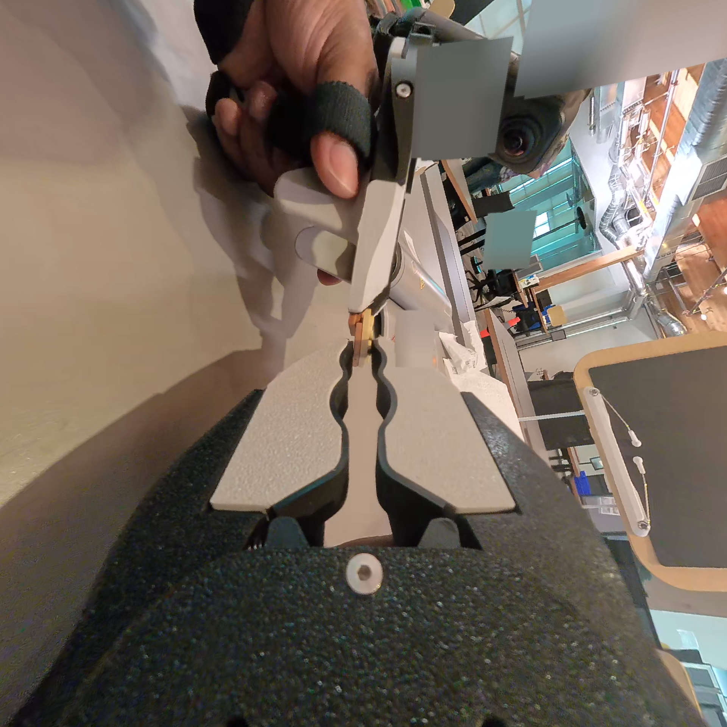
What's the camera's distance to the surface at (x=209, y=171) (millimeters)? Approximately 175 mm
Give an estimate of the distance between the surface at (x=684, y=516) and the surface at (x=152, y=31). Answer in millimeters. Approximately 721 mm
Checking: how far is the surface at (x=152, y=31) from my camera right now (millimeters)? Approximately 168 mm
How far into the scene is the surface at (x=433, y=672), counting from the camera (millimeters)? Approximately 40 mm
